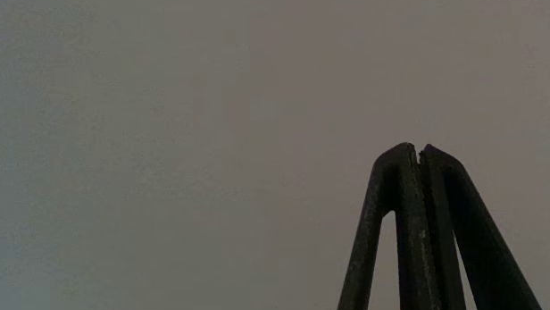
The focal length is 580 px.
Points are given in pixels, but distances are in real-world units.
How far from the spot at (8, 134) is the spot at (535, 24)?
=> Somewhere around 42.2 cm.
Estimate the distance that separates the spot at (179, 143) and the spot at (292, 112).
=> It's about 10.3 cm.
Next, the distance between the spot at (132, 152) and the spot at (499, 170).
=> Straight line: 32.1 cm.
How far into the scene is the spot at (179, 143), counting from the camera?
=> It's about 50.6 cm away.
